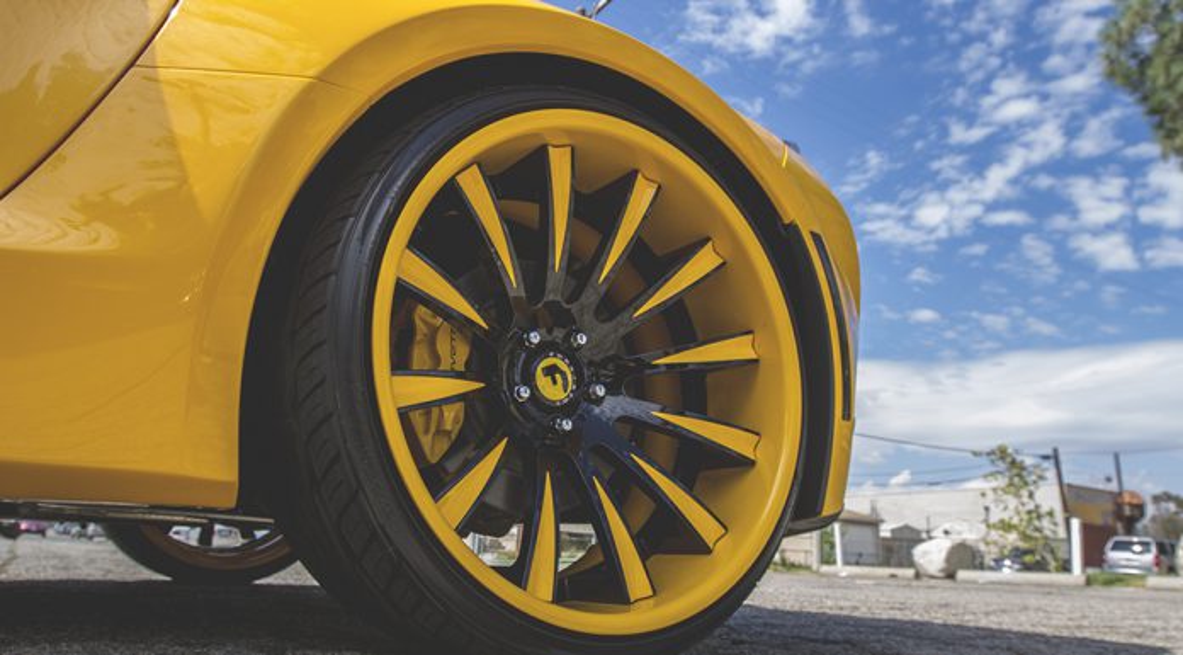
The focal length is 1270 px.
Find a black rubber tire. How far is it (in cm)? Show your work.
Location: (187, 569)
Edge pixels: (104, 533), (293, 563)
Span in the image = √((293 - 104)² + (563 - 533)²) = 191 px
Physical span ≈ 53.9 cm
Depth = focal length × physical span / span in the image = 1270 × 53.9 / 191 = 358.4 cm
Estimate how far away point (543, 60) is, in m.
2.032
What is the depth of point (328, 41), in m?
1.788
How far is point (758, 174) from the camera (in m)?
2.257
